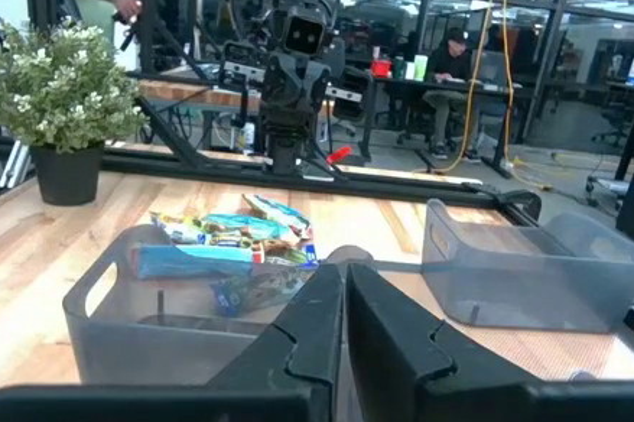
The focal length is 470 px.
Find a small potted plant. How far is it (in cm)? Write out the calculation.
Pixel: (55, 87)
Opposite edges: (20, 140), (113, 49)
Size in the image = sqrt((113 - 20)^2 + (140 - 49)^2) = 130 px
True size ≈ 14.7 cm
Distance = focal length * true size / size in the image = 470 * 14.7 / 130 = 53.1 cm
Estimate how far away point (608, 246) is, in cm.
49.7
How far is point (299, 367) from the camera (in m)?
0.062
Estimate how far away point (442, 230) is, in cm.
48.2
